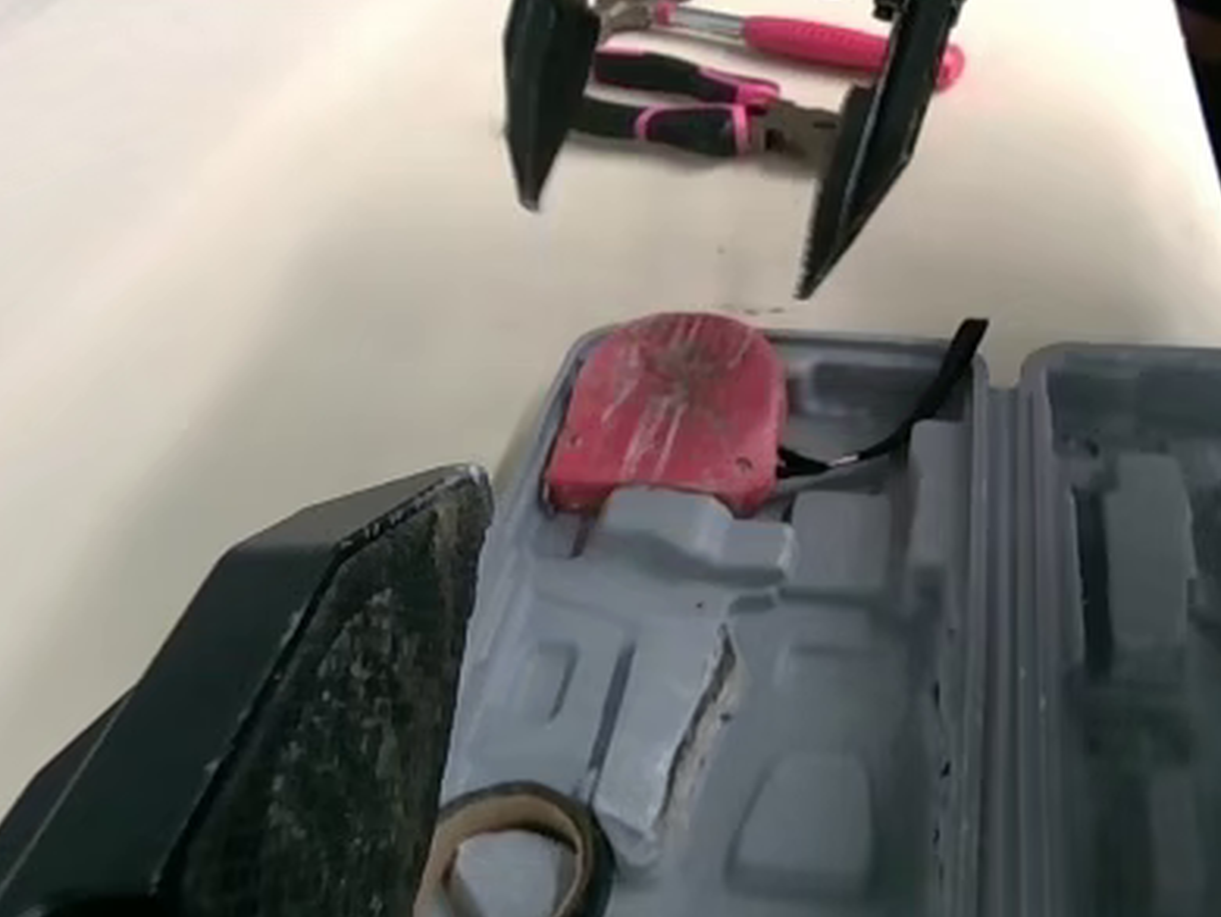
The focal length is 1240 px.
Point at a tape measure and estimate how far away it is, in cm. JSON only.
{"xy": [668, 408], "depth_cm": 31.1}
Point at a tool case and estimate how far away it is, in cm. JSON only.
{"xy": [1169, 658], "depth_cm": 25.4}
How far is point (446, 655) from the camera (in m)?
0.090
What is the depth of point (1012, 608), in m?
0.259
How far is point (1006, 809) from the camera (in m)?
0.220
